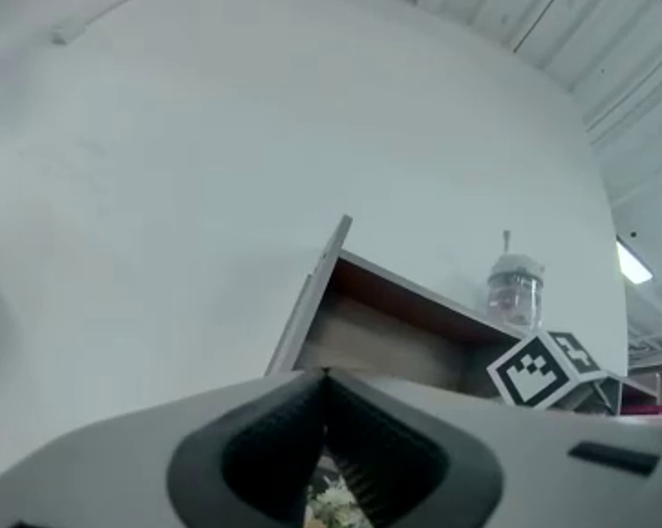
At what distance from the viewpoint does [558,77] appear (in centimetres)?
111.3

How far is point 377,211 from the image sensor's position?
0.51m

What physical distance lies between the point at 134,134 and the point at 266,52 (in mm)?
416

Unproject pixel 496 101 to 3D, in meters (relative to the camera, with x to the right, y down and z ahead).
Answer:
(0.594, -0.560, 0.796)

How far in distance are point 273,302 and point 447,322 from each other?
0.845 feet

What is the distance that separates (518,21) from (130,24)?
5.729 feet

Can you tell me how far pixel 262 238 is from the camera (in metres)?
0.44

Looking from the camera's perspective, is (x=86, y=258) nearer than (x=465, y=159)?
Yes

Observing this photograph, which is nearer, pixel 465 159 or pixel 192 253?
pixel 192 253

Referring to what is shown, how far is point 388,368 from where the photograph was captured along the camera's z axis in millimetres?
425

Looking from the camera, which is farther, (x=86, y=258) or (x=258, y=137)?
(x=258, y=137)

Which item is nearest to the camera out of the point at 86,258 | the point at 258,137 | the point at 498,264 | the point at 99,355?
the point at 99,355

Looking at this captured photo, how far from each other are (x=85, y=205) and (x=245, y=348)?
376mm

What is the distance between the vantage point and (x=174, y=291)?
381 millimetres

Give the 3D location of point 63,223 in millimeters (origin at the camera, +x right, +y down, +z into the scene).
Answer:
(-461, -57, 355)

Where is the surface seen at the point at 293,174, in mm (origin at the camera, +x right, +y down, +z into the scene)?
(-70, -167, 493)

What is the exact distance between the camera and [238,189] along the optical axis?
1.499 feet

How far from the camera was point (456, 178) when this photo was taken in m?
0.60

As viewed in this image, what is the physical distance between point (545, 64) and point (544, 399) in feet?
5.98

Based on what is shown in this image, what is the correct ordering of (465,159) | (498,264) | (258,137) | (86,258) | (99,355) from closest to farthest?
(99,355) → (86,258) → (498,264) → (258,137) → (465,159)

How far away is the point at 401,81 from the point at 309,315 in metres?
0.74

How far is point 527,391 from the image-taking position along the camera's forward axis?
0.688ft

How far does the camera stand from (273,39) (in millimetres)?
625
